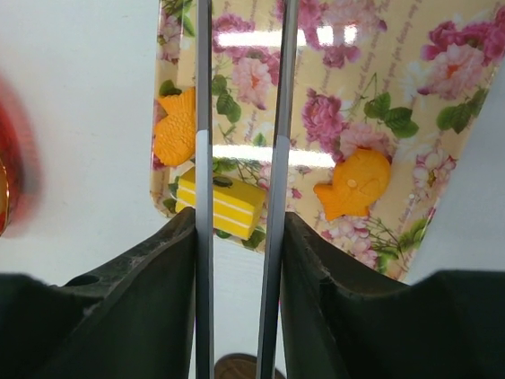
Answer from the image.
Switching this landscape shot to portrait by rotating it 90 degrees to the left, is the yellow layered cake seen at (239, 201) above or below the orange fish-shaped cake seen at (360, 177)?
Answer:
Below.
A vertical partition drawn in the image halfway between the orange fish-shaped cake seen at (360, 177) and the yellow layered cake seen at (239, 201) splits the picture in two. Which part holds the yellow layered cake seen at (239, 201): left or right?
Answer:
Left.
